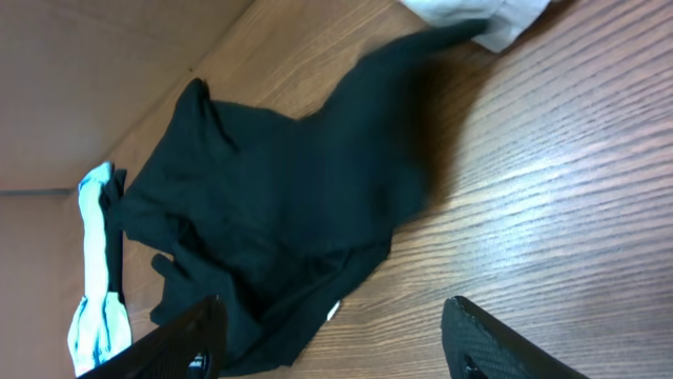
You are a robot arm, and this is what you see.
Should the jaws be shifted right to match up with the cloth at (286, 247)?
no

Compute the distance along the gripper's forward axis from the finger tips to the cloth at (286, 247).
10.4 inches

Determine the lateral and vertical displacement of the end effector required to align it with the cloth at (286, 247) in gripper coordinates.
2.2 inches to the left and 6.3 inches down

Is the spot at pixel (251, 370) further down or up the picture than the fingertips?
down

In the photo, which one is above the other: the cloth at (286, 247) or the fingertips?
the cloth at (286, 247)

